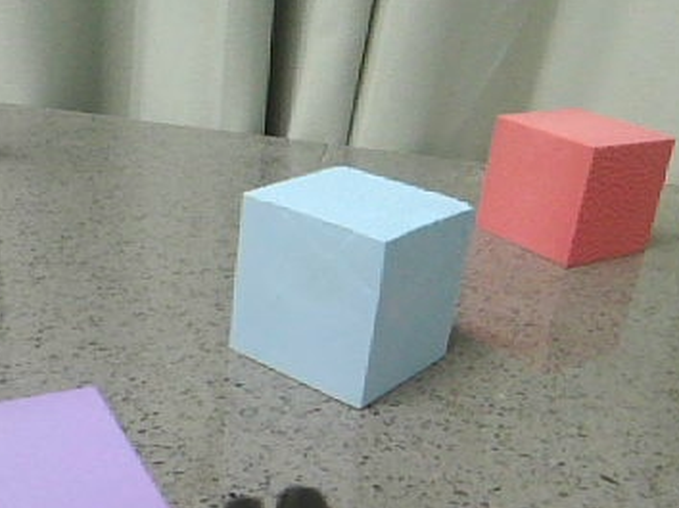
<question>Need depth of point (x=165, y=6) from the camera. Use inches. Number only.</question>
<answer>24.5</answer>
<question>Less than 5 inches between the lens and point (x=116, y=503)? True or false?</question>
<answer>false</answer>
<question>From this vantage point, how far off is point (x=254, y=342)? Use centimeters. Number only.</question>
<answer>34.0</answer>
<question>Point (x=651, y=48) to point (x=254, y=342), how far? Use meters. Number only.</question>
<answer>0.391</answer>
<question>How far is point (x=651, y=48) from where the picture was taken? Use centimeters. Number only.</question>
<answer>61.8</answer>
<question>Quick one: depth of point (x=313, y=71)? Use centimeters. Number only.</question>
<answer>62.6</answer>
